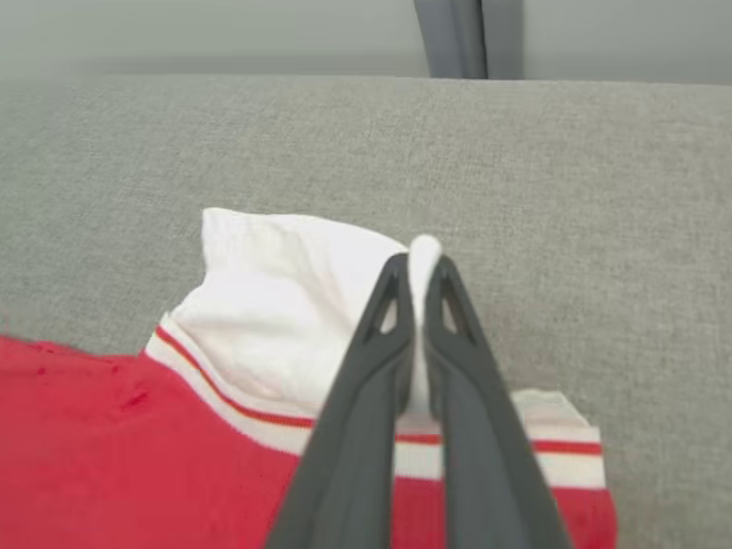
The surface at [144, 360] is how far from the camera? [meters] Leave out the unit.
0.201
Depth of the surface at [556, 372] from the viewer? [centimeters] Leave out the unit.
16.4
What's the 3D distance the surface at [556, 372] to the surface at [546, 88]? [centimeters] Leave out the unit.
14.7
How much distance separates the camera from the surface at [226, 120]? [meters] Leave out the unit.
0.279
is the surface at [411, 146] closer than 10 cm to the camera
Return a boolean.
false
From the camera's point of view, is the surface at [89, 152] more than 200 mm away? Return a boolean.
true
